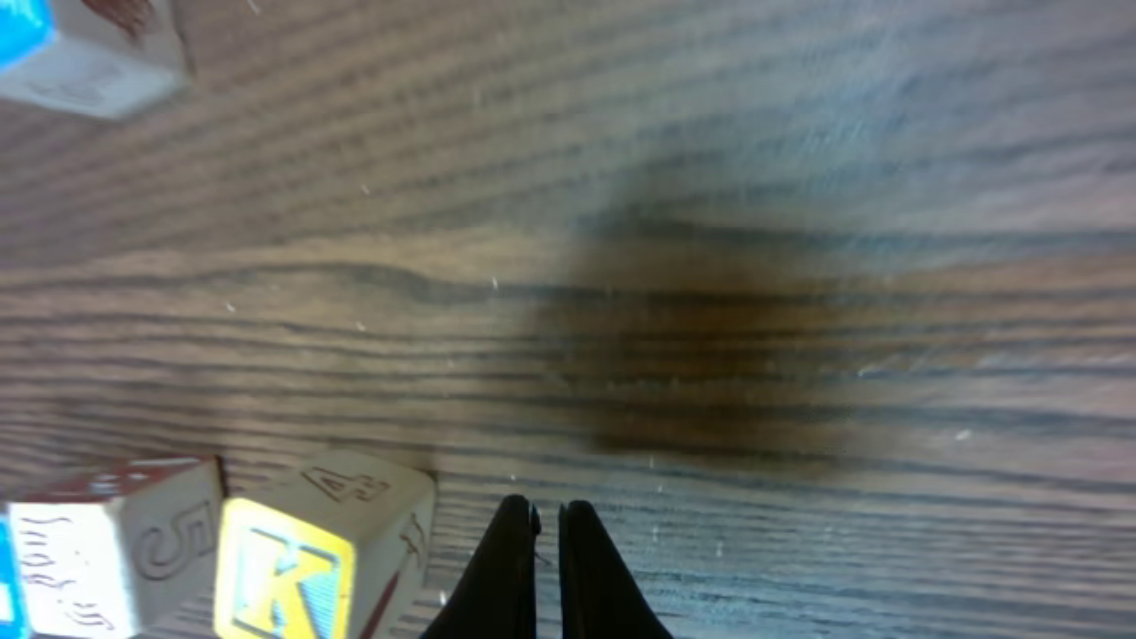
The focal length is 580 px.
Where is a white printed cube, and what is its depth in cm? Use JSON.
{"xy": [325, 535], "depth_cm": 10.2}
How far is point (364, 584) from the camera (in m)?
0.106
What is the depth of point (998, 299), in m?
0.097
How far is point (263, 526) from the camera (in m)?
0.105
